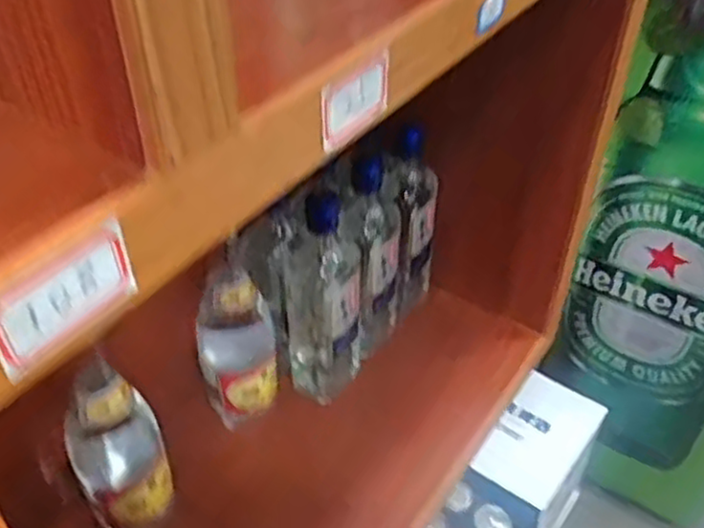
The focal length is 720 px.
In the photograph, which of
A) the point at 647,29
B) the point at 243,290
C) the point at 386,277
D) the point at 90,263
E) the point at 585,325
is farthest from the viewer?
the point at 585,325

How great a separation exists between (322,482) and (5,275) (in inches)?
25.63

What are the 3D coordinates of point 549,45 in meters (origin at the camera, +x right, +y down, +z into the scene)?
(0.180, -0.199, 0.659)

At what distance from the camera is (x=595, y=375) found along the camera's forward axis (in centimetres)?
158.4

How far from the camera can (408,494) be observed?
2.655 feet

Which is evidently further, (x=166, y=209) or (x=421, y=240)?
(x=421, y=240)

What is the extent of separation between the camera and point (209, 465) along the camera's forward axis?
2.327ft

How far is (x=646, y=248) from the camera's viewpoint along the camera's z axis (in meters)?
1.355

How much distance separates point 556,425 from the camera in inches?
46.11

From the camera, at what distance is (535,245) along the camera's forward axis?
884 millimetres

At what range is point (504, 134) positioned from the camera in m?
0.782

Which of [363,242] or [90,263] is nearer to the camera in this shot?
[90,263]

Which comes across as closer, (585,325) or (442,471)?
(442,471)

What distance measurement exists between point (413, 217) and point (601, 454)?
1.147m

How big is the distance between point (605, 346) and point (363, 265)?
991 mm

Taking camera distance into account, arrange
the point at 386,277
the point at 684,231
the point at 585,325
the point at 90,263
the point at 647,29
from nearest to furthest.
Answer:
1. the point at 90,263
2. the point at 386,277
3. the point at 647,29
4. the point at 684,231
5. the point at 585,325

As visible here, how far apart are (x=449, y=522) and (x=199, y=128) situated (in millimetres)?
965

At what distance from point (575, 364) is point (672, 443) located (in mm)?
261

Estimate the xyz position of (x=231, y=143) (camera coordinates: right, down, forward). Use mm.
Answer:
(-37, -37, 220)

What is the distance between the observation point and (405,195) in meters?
0.749

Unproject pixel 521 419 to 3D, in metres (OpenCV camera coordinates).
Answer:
(0.274, 0.251, 1.165)

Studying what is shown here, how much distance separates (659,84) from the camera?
117.3cm

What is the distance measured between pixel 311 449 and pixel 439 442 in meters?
0.150
